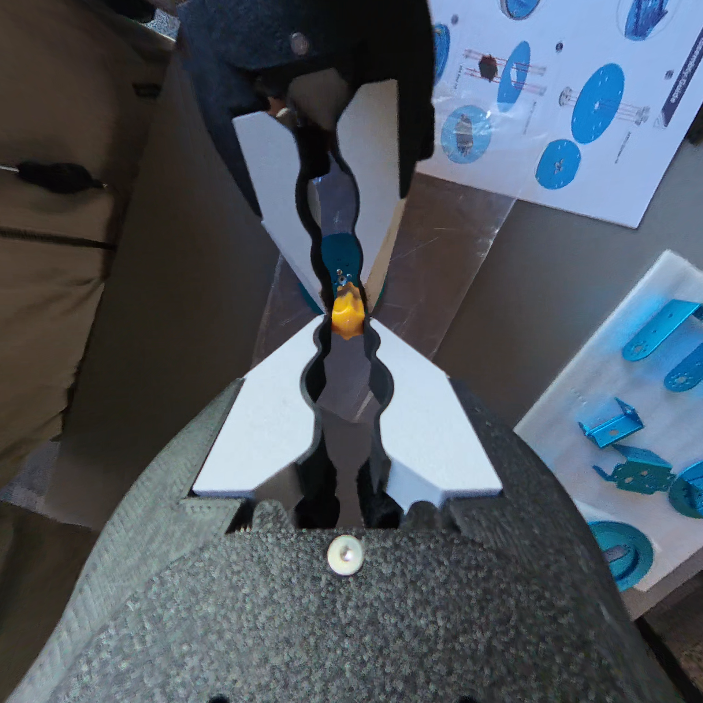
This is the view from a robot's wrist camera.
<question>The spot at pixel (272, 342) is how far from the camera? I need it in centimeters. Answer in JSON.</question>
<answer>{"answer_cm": 30.3}</answer>
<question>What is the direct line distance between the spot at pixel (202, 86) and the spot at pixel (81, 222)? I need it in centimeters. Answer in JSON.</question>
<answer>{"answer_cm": 21.4}</answer>
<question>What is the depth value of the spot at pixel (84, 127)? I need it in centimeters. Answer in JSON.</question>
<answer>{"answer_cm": 23.3}</answer>
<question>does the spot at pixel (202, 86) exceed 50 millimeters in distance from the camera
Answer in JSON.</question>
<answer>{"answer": true}</answer>
